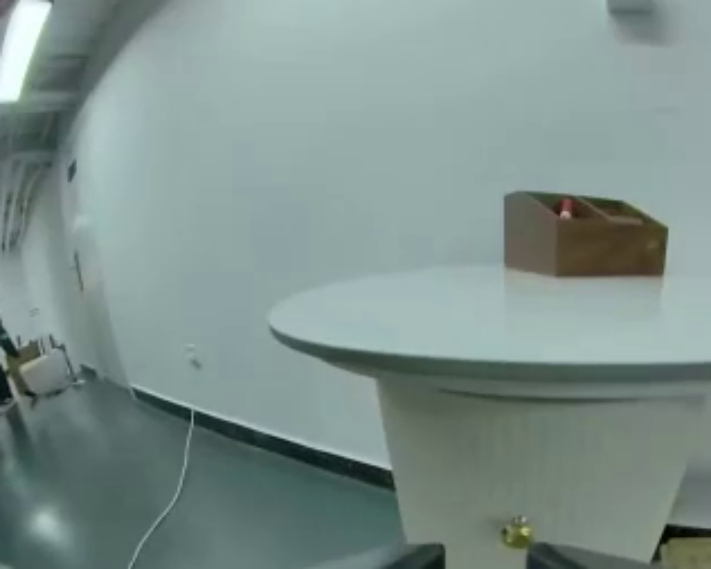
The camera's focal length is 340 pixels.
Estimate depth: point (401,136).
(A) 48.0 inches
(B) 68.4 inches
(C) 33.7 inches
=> (C) 33.7 inches
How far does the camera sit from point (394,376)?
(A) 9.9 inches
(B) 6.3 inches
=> (B) 6.3 inches
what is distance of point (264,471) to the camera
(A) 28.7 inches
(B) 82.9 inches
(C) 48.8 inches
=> (C) 48.8 inches
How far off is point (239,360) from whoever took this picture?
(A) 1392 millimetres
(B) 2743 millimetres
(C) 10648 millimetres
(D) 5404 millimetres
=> (A) 1392 millimetres
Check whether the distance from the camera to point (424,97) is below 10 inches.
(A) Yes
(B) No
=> (B) No
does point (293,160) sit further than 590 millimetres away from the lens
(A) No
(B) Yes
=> (B) Yes
